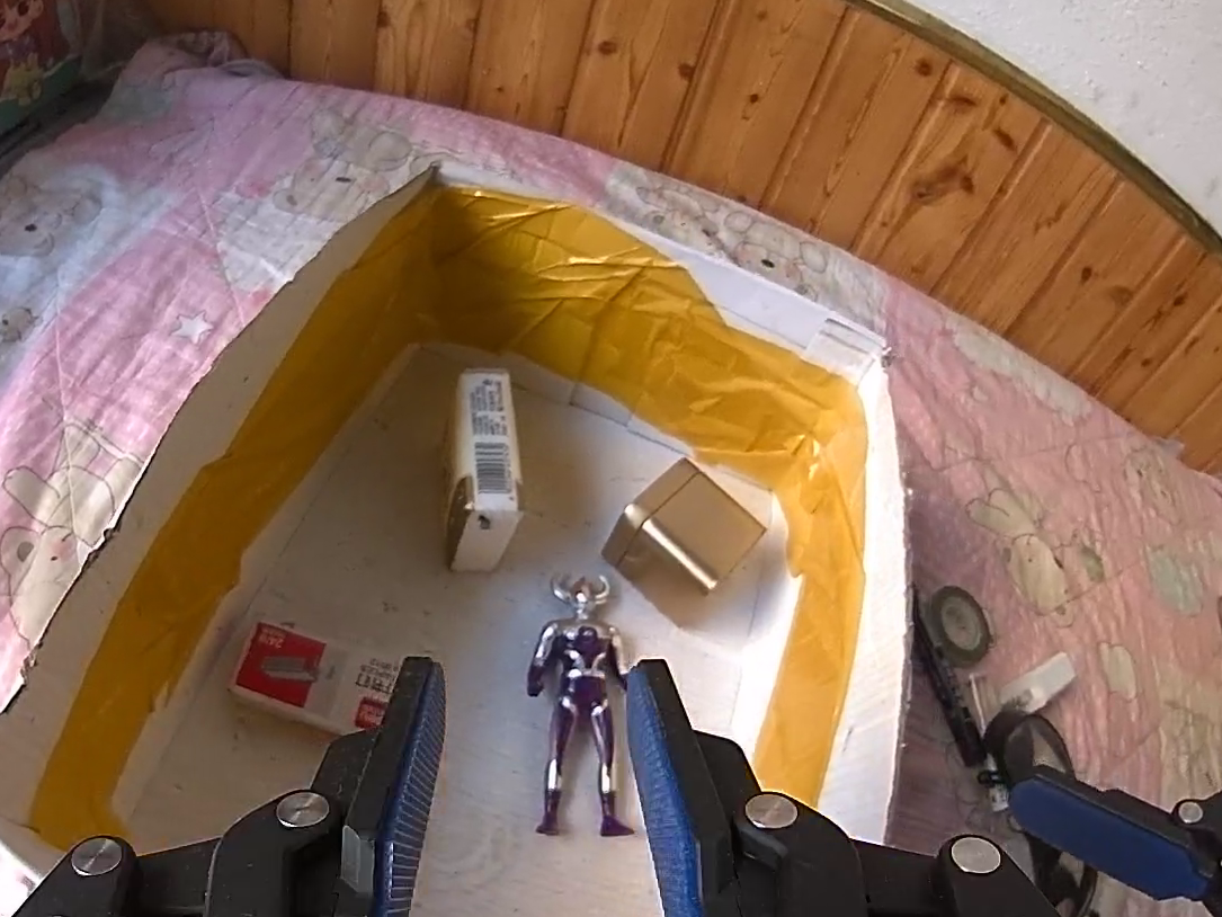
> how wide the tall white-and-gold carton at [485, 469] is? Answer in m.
Probably around 0.028m.
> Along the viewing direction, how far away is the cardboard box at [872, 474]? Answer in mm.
Approximately 252mm.
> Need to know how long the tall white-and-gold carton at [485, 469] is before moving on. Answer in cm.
8.9cm end to end.
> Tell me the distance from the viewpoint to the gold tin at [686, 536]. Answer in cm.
Roughly 28.6cm from the viewpoint.
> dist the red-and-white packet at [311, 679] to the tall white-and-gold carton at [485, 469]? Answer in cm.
It's about 10.8cm.
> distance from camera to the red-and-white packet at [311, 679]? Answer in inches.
Its depth is about 10.0in.
